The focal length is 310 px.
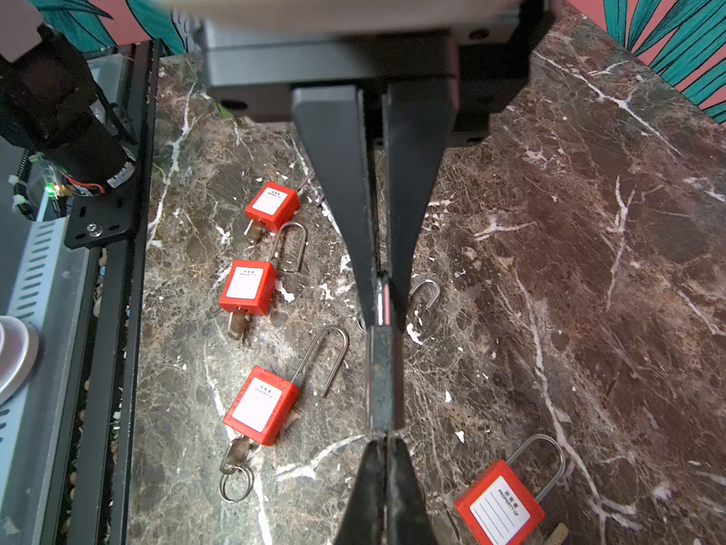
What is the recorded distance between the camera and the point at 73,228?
362 mm

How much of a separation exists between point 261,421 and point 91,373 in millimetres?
177

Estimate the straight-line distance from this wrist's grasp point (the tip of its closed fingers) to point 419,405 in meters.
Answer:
0.169

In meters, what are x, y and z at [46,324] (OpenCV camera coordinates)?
(-0.305, 0.047, 0.315)

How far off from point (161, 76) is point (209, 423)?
518mm

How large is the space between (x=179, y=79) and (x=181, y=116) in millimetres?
93

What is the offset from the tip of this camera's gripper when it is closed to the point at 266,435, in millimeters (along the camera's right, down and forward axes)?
(-77, 61, 139)

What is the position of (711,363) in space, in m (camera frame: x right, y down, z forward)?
(0.296, 0.072, 0.240)

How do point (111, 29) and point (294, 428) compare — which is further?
point (111, 29)

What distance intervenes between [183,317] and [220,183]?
0.540 ft

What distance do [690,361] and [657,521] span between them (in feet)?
0.414

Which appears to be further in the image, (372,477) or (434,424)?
(434,424)

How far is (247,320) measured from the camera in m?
0.296

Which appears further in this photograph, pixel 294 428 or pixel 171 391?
pixel 171 391

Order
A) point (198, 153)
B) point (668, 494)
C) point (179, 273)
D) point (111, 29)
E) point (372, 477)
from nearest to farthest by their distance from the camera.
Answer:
1. point (372, 477)
2. point (668, 494)
3. point (179, 273)
4. point (198, 153)
5. point (111, 29)

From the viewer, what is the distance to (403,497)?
0.065 meters

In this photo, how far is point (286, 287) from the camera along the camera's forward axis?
0.314 metres

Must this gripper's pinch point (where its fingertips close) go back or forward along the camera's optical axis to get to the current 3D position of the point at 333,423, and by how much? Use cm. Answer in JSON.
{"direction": "forward", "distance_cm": 15.7}

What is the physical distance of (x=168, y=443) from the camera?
0.256 meters

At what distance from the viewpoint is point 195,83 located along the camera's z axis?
50.1 cm

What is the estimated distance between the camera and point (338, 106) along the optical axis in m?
0.087

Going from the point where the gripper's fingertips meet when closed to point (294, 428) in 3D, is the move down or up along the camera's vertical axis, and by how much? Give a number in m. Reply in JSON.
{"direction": "down", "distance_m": 0.066}

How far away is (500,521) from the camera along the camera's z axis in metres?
0.192

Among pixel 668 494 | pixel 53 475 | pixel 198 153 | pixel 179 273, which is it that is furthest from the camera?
pixel 198 153

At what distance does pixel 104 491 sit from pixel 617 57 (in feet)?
2.515

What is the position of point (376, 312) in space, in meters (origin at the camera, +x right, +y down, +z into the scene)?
(0.005, 0.013, 0.102)

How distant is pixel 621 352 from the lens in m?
0.252
